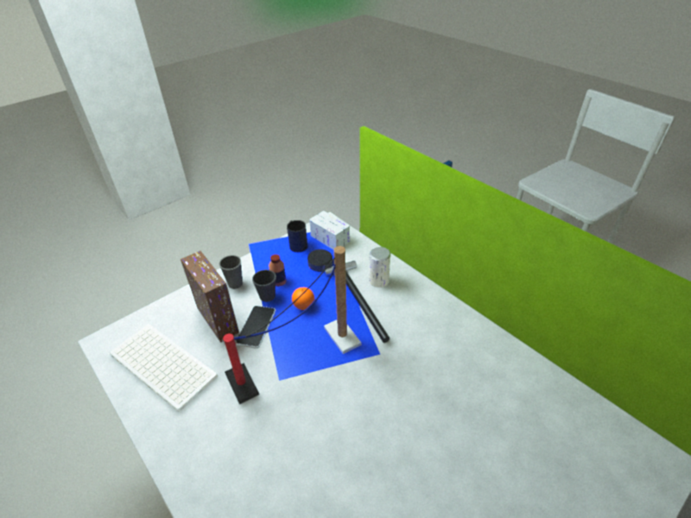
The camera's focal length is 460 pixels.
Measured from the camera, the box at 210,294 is 119 cm away.
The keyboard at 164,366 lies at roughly 123 cm from the camera.
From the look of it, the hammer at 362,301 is 139 cm from the camera.
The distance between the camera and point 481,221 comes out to 143 cm.
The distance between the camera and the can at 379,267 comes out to 140 cm.
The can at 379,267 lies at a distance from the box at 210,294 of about 51 cm.
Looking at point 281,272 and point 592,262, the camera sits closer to point 592,262.
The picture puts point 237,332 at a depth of 133 cm.
